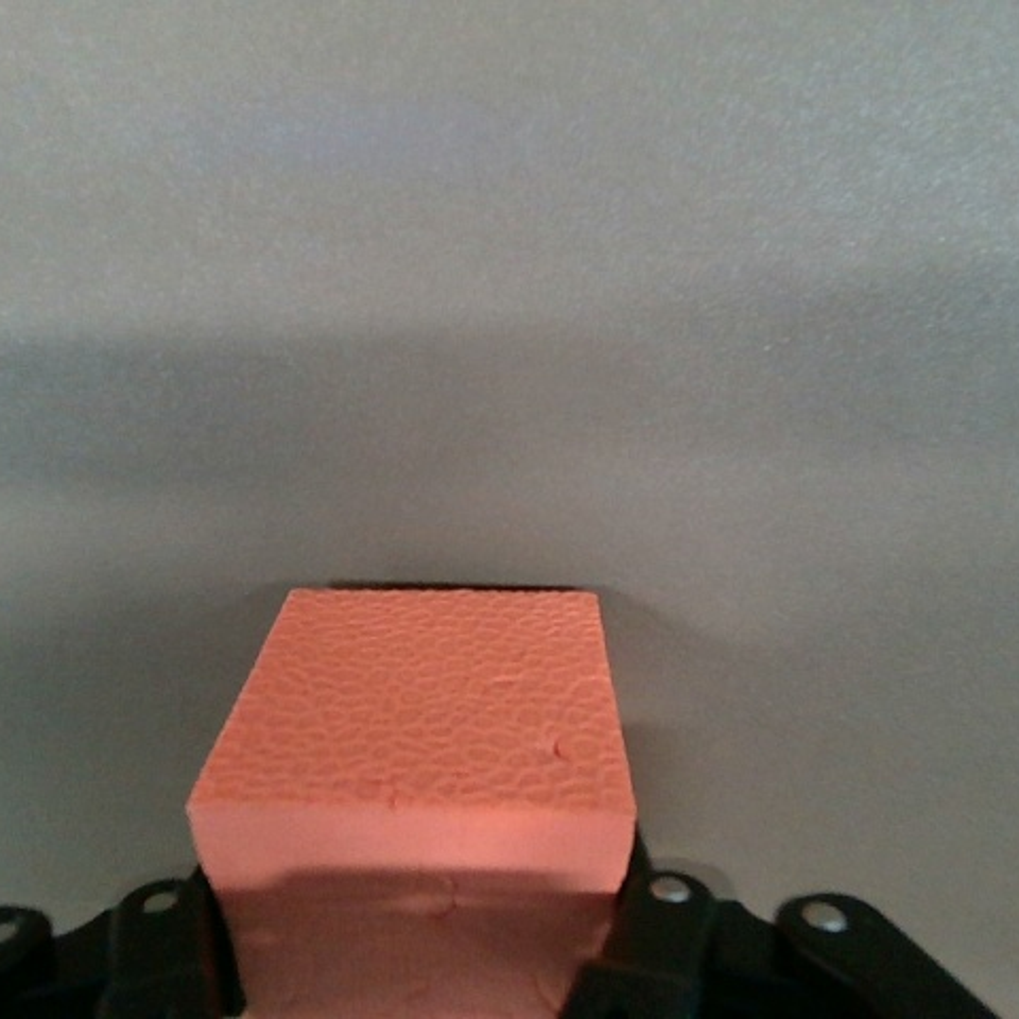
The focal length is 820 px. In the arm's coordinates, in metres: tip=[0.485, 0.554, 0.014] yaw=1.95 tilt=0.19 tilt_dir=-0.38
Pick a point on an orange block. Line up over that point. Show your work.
Orange block: pixel (412, 816)
Spot straight below the gripper: (437, 811)
Gap right in the picture ≈ 0.006 m (measured parallel to the ground, though from here the point appears left of the landing spot)
Gap up in the picture ≈ 0.032 m
Picture right, in the arm's axes = (cos(yaw), sin(yaw)) = (cos(1.95), sin(1.95)) = (-0.370, 0.929)
Picture up, in the arm's axes = (-sin(yaw), cos(yaw)) = (-0.929, -0.370)
Move = gap right * picture right + gap up * picture up = 0.006 * (-0.370, 0.929) + 0.032 * (-0.929, -0.370) = (-0.032, -0.006) m
Target = tip + move = (0.485, 0.554) + (-0.032, -0.006) = (0.453, 0.548) m
Length of the move = sqrt((-0.032)^2 + (-0.006)^2) = 0.033 m
Lined up already (within 0.02 m)? 0.033 >= 0.02, so no
